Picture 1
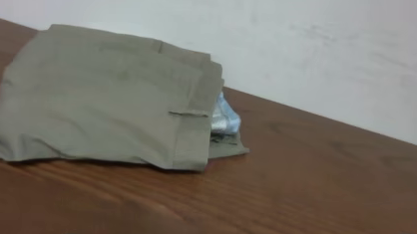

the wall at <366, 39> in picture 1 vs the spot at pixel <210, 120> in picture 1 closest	spot at pixel <210, 120> in picture 1
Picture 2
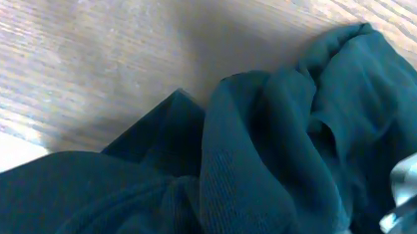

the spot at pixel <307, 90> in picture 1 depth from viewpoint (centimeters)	60.3
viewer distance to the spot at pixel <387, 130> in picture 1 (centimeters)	61.0
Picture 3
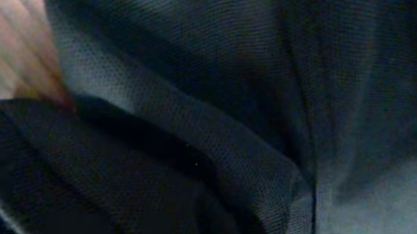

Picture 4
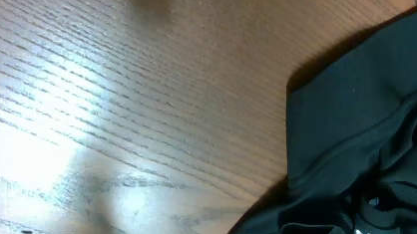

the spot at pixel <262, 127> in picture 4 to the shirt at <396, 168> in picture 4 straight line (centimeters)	12.1
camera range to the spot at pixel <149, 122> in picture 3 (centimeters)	7.7
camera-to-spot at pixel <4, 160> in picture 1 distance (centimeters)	33.5
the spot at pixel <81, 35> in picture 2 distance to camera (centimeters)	25.7
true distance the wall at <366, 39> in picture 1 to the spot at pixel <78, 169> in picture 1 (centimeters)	49.2
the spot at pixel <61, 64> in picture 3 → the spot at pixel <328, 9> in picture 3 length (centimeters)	6.3
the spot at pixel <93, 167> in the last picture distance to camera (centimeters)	22.6
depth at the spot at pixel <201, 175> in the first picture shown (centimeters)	38.2
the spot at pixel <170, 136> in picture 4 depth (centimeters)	22.6
